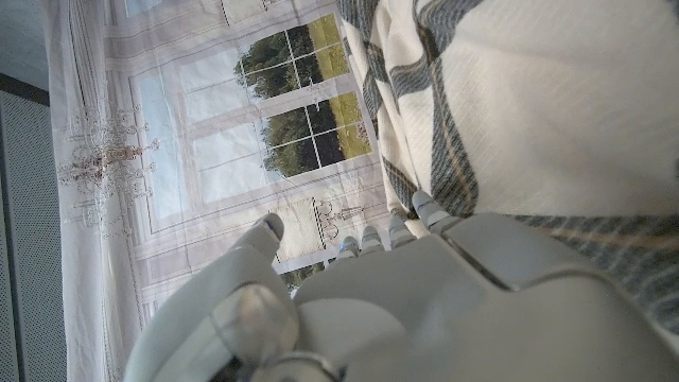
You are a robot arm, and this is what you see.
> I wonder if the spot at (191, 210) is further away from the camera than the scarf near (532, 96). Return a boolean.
True
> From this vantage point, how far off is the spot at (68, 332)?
558 mm
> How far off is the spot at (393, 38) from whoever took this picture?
299 mm
